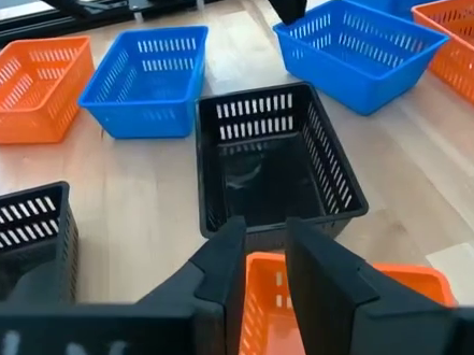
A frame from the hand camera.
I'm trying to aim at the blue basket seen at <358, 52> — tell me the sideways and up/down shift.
14.6 cm right, then 5.1 cm up.
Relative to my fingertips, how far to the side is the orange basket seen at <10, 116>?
24.1 cm left.
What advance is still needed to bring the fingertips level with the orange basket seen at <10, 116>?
25.7 cm.
